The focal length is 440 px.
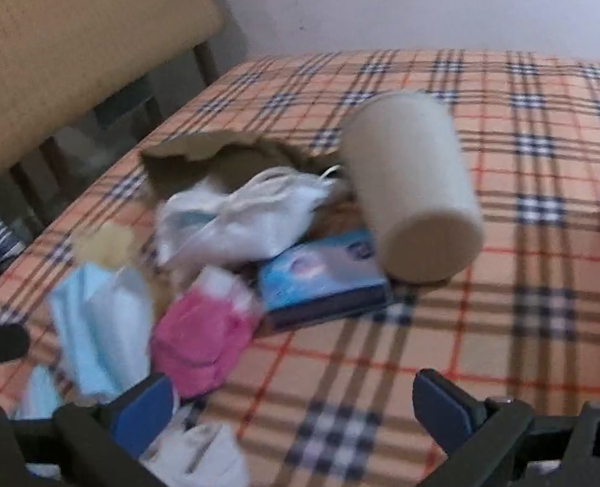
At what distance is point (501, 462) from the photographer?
0.213 ft

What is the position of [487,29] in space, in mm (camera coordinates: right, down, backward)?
(457, -530, -944)

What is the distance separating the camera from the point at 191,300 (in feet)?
0.790

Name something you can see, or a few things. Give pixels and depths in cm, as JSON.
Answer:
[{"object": "beige tumbler", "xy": [418, 197], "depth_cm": 24.2}, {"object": "blue masks", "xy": [104, 323], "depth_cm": 22.5}, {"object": "blue packet", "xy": [321, 281], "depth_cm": 26.4}, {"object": "white cloth", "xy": [200, 456], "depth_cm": 18.9}]

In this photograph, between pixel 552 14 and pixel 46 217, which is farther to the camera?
pixel 46 217

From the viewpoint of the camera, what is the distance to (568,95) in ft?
1.389

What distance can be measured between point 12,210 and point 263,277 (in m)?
1.329

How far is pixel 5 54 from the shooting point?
671 mm

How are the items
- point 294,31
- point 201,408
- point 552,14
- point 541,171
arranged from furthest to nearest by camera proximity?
point 294,31 > point 552,14 > point 541,171 > point 201,408

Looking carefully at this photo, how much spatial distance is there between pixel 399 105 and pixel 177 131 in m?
0.352

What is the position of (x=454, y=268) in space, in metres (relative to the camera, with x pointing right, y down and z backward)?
(0.094, 0.014, -0.263)

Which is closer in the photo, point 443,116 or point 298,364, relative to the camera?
point 298,364

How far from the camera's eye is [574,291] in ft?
0.779

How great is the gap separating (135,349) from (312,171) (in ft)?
0.592

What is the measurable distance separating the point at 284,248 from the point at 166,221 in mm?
76

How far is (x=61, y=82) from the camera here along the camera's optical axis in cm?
77.7

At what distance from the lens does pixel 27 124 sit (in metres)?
0.739

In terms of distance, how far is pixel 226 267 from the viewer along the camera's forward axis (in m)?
0.283
